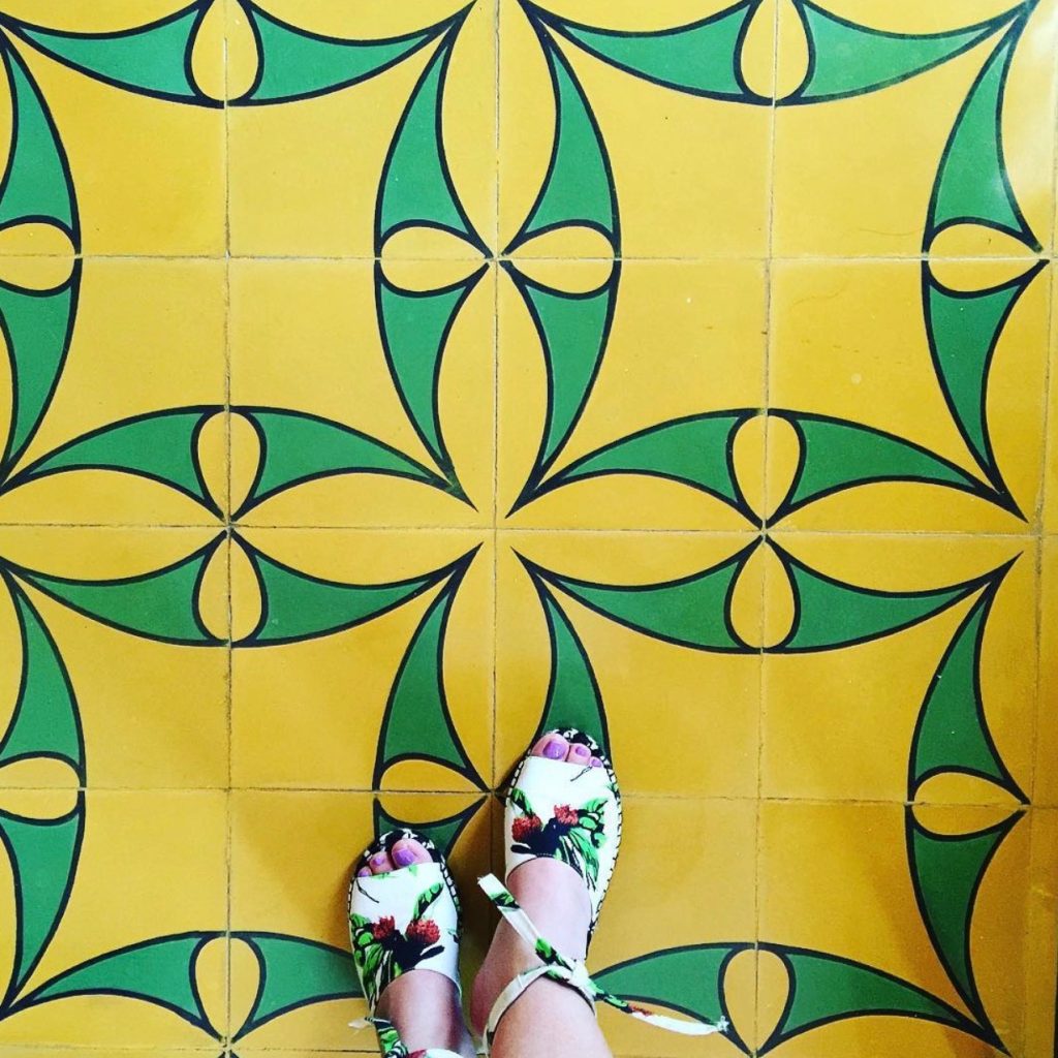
> How wide do my fingers need to spread to hold the floral print sandal at (580, 843)?
a. 10 cm b. 5 cm c. 45 cm d. 21 cm
a
> What's the range from the camera to the floral print sandal at (580, 843)?
a. 372 cm b. 60 cm c. 111 cm d. 203 cm
c
> Find the distance between the sandal ankle strap at (567, 973) and the camera.
a. 204 cm b. 106 cm
b
